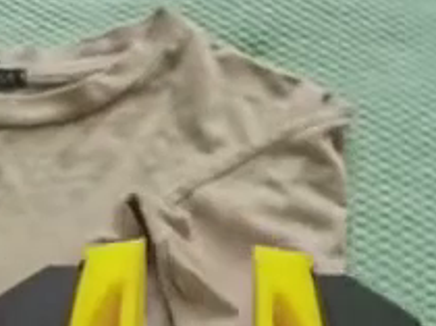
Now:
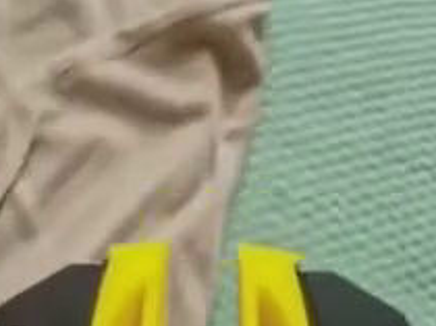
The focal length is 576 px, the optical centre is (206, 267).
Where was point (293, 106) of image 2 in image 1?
[405, 157]
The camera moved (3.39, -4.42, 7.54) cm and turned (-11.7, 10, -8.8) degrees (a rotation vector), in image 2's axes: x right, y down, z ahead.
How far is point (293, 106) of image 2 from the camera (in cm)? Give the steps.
In image 1: (405, 157)
Lens distortion: too large to triangulate
Depth ≈ 22.9 cm
